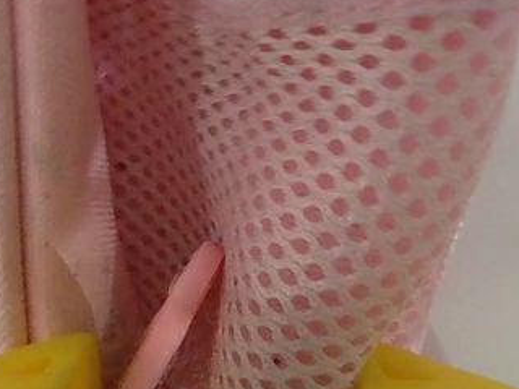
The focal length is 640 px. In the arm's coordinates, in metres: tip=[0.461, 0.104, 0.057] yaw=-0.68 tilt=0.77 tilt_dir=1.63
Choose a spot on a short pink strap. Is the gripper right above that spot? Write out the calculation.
Short pink strap: at (169, 328)
Going straight down, the gripper lands at: (214, 369)
Gap right in the image ≈ 0.006 m (measured in the arm's xy plane; from this camera angle, the point appears left of the landing spot)
Gap up in the image ≈ 0.010 m
Image right, in the arm's axes = (cos(yaw), sin(yaw)) = (cos(-0.68), sin(-0.68)) = (0.778, -0.629)
Image up, in the arm's axes = (-sin(yaw), cos(yaw)) = (0.629, 0.778)
Move = gap right × image right + gap up × image up = 0.006 × (0.778, -0.629) + 0.010 × (0.629, 0.778) = (0.011, 0.004) m
Goal = tip + move = (0.461, 0.104) + (0.011, 0.004) = (0.472, 0.108) m
Length of the move = √(0.011² + 0.004²) = 0.012 m
Lined up (within 0.02 m)? 0.012 < 0.02, so yes
